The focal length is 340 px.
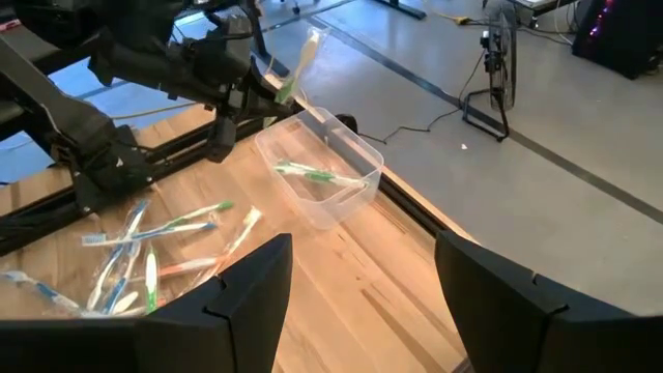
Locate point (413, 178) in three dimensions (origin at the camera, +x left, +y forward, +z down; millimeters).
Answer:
(-393, 1728, -37)

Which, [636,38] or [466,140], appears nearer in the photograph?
[466,140]

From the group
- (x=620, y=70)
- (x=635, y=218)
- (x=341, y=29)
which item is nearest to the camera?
(x=635, y=218)

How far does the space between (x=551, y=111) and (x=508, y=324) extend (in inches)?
93.24

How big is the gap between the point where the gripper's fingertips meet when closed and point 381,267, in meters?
0.387

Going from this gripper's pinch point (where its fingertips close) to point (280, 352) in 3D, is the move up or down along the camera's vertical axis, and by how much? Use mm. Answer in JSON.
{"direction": "down", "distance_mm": 189}

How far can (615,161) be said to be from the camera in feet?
5.631

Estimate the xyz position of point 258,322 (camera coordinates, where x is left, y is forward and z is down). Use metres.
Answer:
(0.017, 0.072, 0.029)

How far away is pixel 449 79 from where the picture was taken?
2295 mm

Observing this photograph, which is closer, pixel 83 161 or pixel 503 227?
pixel 83 161

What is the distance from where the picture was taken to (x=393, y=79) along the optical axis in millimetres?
2354

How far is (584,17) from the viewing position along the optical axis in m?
2.299

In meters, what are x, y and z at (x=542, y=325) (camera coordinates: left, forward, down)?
(-0.036, 0.059, 0.025)

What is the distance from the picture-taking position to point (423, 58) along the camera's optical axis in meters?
2.508

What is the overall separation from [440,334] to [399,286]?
7.8 centimetres

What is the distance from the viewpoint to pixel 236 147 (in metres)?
0.675

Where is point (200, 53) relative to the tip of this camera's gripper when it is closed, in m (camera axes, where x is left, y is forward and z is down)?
(0.152, 0.234, -0.155)

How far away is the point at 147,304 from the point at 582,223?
5.642ft

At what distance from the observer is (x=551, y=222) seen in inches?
59.42

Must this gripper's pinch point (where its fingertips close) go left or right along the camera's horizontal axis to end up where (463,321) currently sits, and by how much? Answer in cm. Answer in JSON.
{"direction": "right", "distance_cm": 2.2}

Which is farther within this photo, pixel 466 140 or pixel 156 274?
pixel 466 140

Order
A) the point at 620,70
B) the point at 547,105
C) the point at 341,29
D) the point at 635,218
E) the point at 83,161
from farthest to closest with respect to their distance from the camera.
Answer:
the point at 341,29
the point at 620,70
the point at 547,105
the point at 635,218
the point at 83,161

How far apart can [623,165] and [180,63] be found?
211.6 cm

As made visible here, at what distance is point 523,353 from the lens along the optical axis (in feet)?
0.210

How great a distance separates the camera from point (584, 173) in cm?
167.6

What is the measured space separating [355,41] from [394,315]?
2692 millimetres
